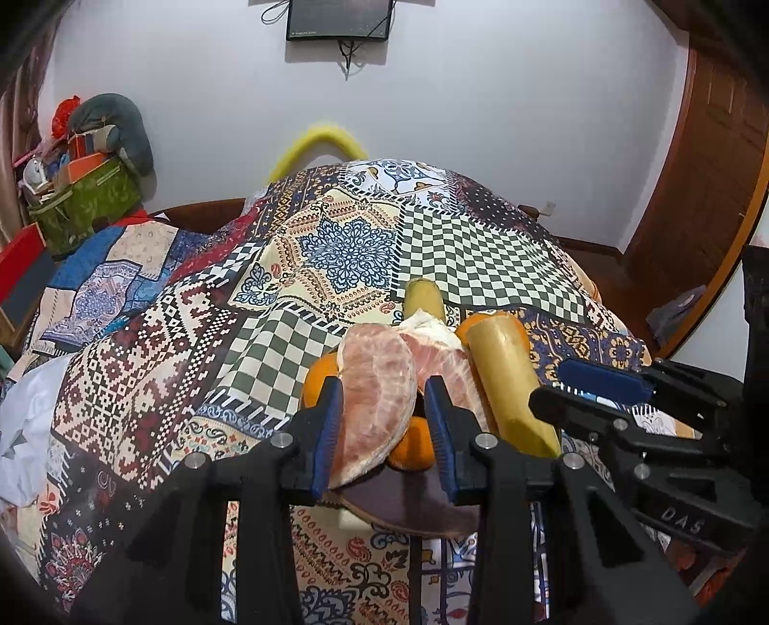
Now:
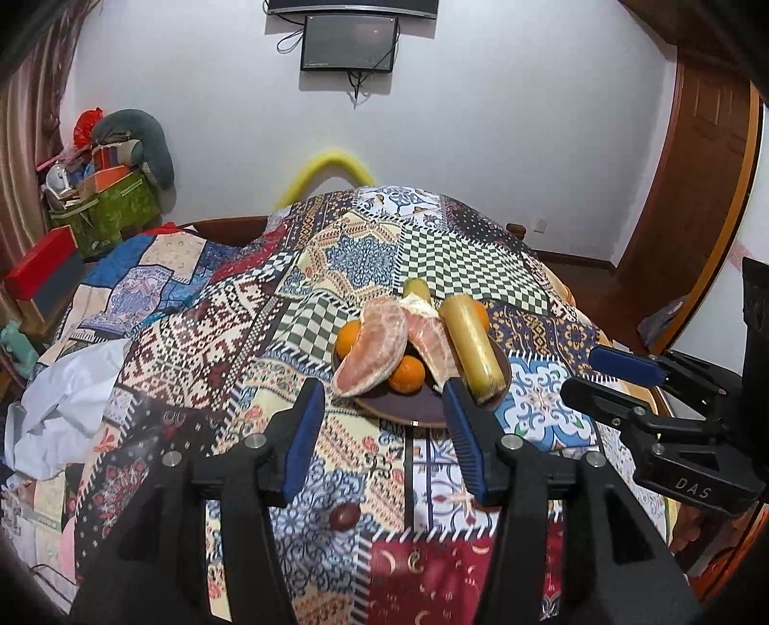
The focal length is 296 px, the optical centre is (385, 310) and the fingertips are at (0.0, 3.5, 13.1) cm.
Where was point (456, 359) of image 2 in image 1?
[489, 416]
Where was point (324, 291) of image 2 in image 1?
[293, 300]
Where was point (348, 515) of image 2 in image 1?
out of view
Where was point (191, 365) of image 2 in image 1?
[121, 411]
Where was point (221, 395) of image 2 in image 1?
[148, 467]
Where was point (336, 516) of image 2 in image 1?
out of view
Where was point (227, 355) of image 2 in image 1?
[158, 403]
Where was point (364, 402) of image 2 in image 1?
[345, 496]
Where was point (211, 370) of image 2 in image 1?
[138, 425]
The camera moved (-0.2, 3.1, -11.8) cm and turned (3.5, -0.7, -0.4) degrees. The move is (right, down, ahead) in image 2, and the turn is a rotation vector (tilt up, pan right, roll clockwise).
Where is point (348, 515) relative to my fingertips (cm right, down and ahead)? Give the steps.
Match in image 1: out of view, so can't triangulate
Depth ≈ 17.5 cm
Right of the camera ≈ -2.6 cm
Down from the camera ≈ 14.8 cm
Offset = (right, down, depth) - fingertips = (-2.6, 14.8, 17.5) - (0.0, 3.5, 13.1) = (-2.6, 11.3, 4.4) cm
Would the fingertips close on that exact spot? no
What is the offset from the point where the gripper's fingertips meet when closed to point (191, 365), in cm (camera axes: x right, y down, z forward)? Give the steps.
Match in image 1: (121, 411)
Lens distortion: too large to triangulate
Depth ≈ 27.8 cm
Right of the camera ≈ -21.9 cm
Down from the camera ≈ 6.2 cm
Offset = (right, down, depth) - fingertips = (-21.9, 6.2, 27.8) - (0.0, 3.5, 13.1) = (-21.9, 2.7, 14.7) cm
Would the fingertips close on that exact spot? no
